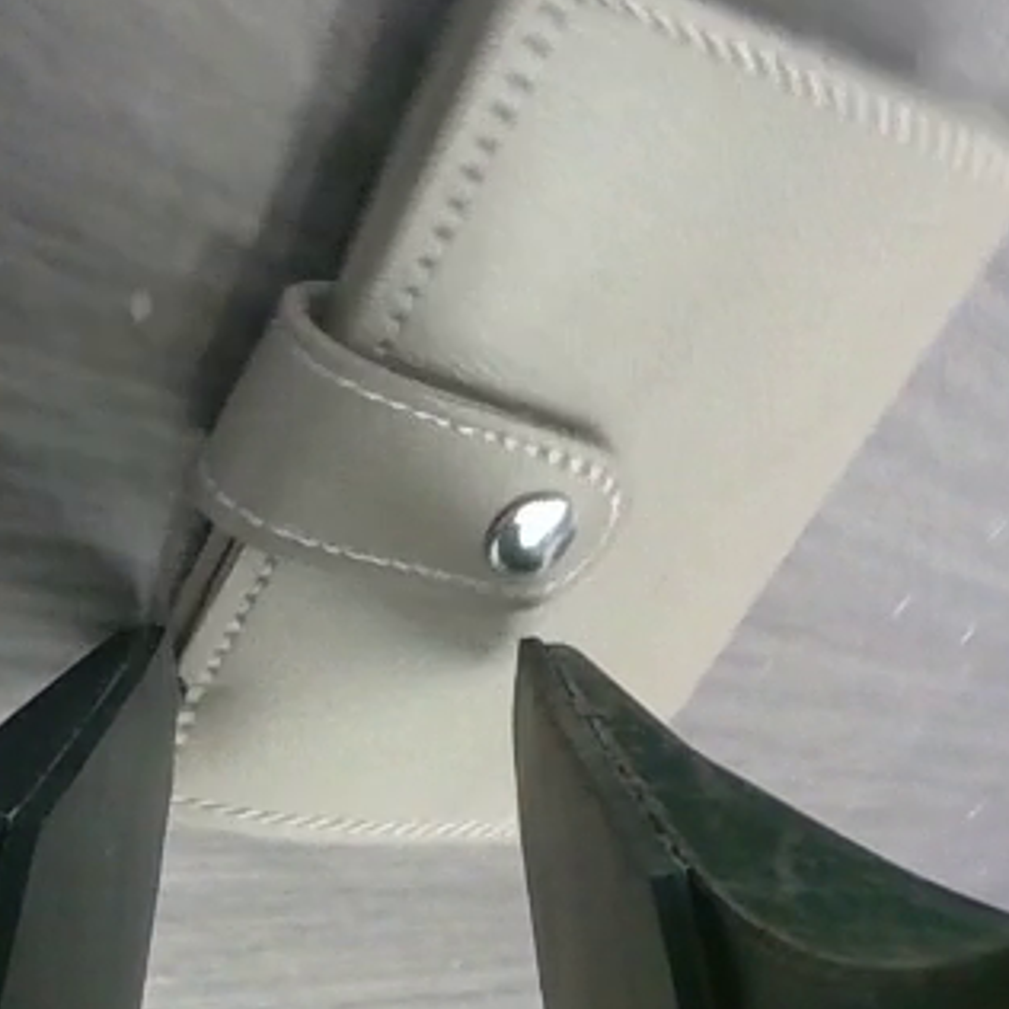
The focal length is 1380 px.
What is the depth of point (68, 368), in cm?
12.6
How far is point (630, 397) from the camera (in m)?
0.144
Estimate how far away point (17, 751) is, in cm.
10.5
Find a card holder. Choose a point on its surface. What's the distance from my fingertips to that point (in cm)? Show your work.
Where the fingertips would meet: at (331, 653), depth ~ 14.9 cm
Card holder: at (553, 413), depth ~ 14.1 cm
Forward = object depth - fingertip depth = 14.1 - 14.9 = -0.8 cm
Right of the fingertips ~ 2.3 cm
Down from the fingertips ~ -2.5 cm
Straight-line distance = sqrt(forward**2 + right**2 + down**2) = sqrt((-0.8)**2 + 2.3**2 + (-2.5)**2) = 3.5 cm
